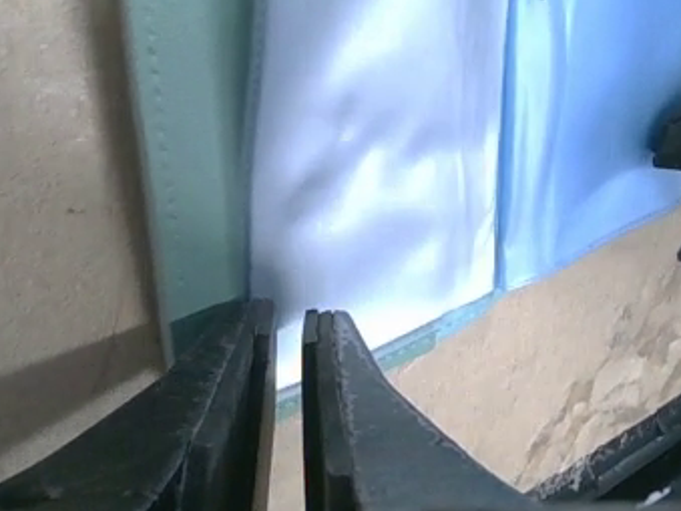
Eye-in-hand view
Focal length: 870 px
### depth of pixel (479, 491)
7.6 centimeters

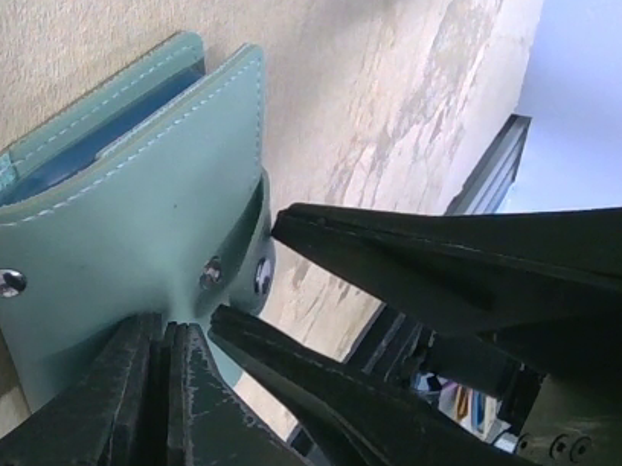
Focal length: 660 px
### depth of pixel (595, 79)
67.2 centimeters

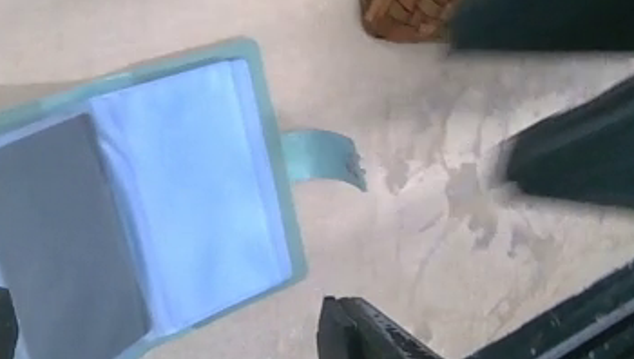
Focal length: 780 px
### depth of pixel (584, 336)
47.8 centimeters

